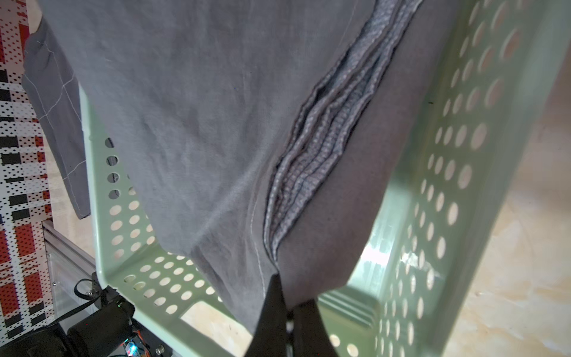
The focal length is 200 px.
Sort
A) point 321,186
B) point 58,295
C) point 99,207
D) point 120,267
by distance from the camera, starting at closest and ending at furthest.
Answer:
point 321,186
point 99,207
point 120,267
point 58,295

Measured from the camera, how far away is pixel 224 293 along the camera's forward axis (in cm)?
14.6

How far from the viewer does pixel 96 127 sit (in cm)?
14.9

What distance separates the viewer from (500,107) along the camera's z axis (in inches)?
2.65

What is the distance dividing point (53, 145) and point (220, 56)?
16.62 inches

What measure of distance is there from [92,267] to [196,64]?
0.453m

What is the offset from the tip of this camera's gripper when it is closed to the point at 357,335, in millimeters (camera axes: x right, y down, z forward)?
(58, 69, 67)

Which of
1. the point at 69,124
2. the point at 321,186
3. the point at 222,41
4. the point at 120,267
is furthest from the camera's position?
the point at 69,124

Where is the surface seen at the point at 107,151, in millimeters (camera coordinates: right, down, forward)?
(-141, -19, 159)

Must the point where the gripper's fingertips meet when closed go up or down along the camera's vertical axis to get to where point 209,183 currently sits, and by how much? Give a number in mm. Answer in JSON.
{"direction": "up", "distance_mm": 47}

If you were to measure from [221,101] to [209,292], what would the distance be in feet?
0.530

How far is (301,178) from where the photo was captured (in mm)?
89

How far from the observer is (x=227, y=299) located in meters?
0.146

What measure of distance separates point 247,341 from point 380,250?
0.188 metres

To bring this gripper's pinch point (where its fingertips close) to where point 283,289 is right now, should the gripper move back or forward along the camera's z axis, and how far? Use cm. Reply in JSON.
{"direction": "back", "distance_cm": 2.2}

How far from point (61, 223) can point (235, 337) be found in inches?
16.98

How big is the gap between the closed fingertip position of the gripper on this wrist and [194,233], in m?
0.096

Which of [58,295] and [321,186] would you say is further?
[58,295]

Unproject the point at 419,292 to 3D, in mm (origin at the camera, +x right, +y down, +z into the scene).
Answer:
(70, 56, 104)

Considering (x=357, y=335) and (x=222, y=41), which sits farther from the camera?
(x=357, y=335)

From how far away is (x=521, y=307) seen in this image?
0.430 ft

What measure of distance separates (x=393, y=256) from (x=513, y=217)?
75mm

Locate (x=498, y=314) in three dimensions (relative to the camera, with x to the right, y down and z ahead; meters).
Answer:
(0.146, 0.088, 0.137)

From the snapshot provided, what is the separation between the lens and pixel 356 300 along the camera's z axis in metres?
0.174

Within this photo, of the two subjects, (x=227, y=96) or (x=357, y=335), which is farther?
(x=357, y=335)

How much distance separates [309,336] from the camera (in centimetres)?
6.0

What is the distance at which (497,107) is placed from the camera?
0.225ft
